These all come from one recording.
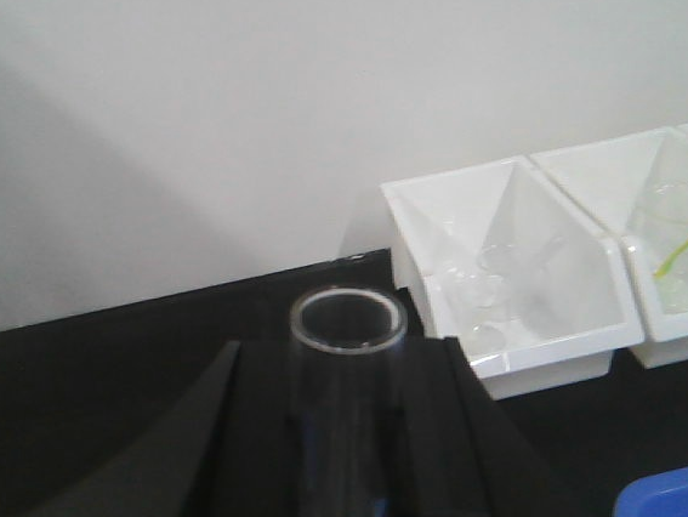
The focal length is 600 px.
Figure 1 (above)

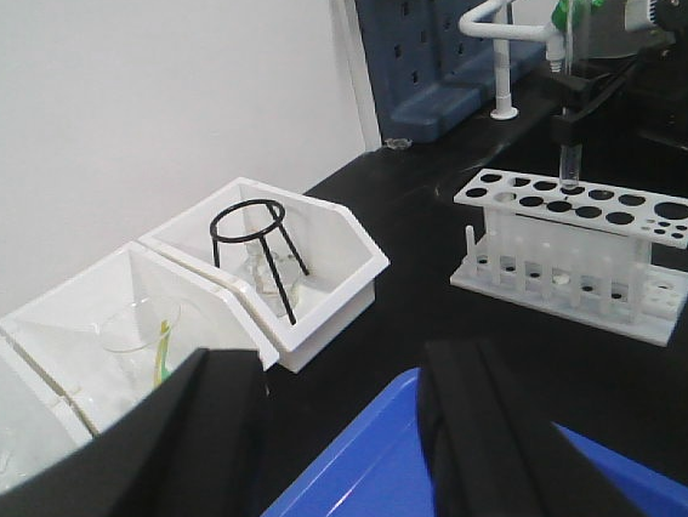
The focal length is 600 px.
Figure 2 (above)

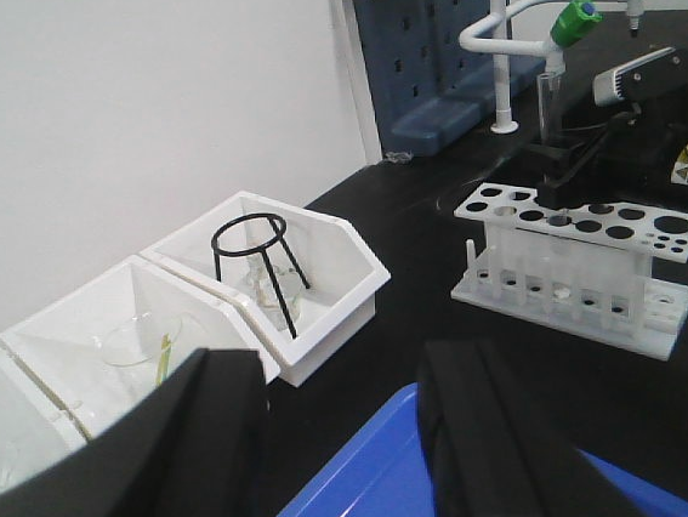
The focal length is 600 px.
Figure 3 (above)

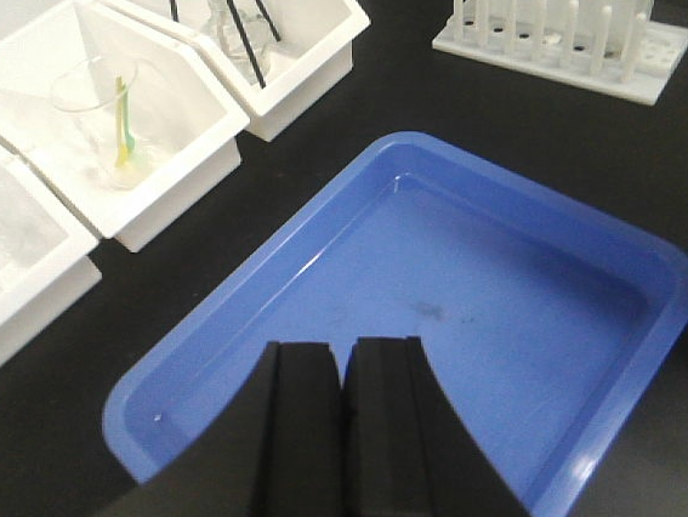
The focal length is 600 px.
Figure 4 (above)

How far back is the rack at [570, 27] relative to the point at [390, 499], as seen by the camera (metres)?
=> 0.436 metres
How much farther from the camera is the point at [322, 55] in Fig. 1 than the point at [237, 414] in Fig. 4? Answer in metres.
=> 0.505 metres
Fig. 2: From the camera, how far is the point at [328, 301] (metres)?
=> 0.593 metres
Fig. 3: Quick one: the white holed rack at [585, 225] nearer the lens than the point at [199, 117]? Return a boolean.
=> true
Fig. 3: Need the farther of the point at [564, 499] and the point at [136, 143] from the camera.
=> the point at [136, 143]
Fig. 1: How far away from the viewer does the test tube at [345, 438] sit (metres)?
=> 0.093 metres
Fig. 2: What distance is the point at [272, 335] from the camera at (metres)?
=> 0.561 metres
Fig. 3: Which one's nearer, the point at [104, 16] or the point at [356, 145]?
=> the point at [104, 16]
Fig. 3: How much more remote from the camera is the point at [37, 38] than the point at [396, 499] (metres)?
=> 0.118 metres
